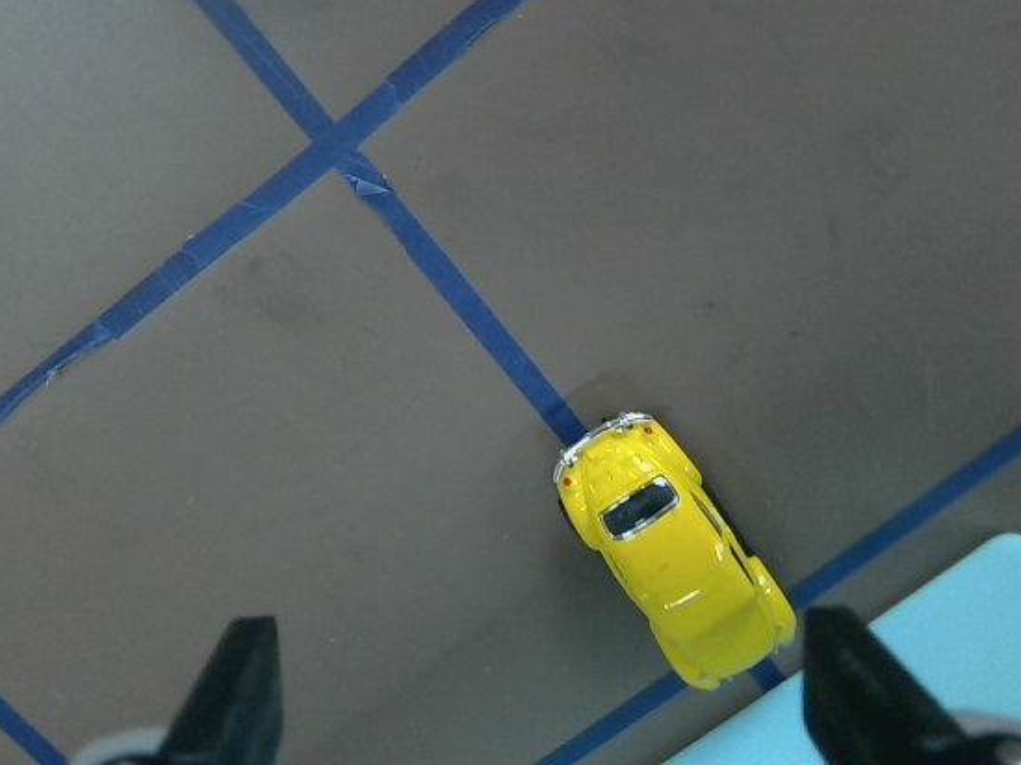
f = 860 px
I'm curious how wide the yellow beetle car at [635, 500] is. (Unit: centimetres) about 4.1 centimetres
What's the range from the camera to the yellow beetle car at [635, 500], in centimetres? about 28.3 centimetres
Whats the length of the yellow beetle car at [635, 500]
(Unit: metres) about 0.096 metres
